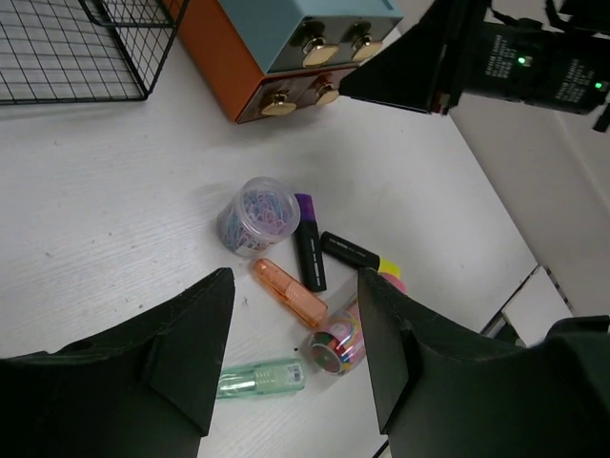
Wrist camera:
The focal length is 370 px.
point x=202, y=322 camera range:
4.3 in
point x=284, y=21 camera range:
12.0 in
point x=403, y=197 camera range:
20.7 in
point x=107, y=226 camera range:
11.6 in
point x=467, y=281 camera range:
21.0 in
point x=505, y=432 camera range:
1.8 in
